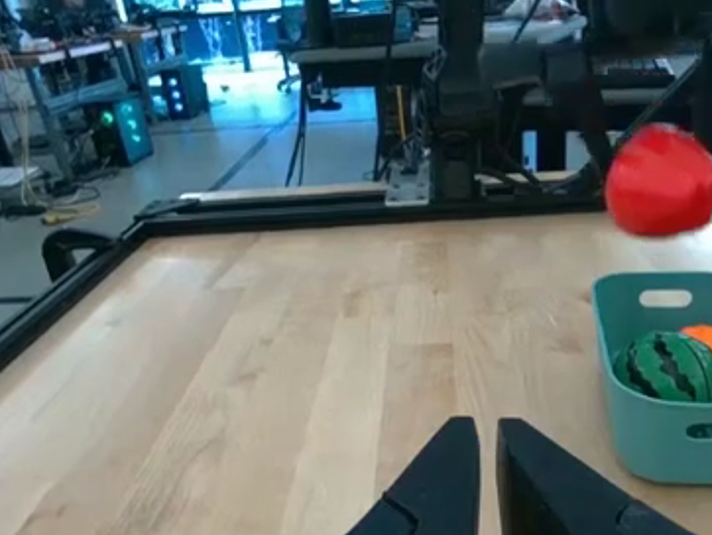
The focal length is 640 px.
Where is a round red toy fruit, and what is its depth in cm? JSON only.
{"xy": [665, 179], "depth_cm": 32.2}
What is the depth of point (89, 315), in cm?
57.4
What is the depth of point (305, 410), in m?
0.416
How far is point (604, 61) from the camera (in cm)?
34.1
